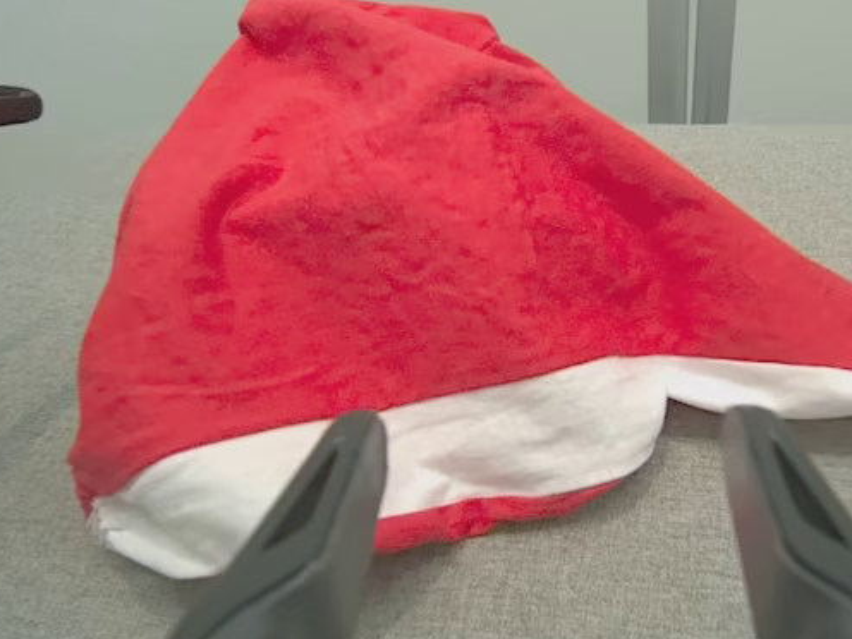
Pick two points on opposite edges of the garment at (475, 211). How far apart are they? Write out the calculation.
Real size ≈ 16.7 cm
Endpoints: (445, 11), (521, 517)
Size in the image = √((521 - 445)² + (517 - 11)²) = 512 px
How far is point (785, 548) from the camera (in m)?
0.09
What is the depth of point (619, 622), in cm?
22.8
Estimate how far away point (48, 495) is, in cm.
28.2
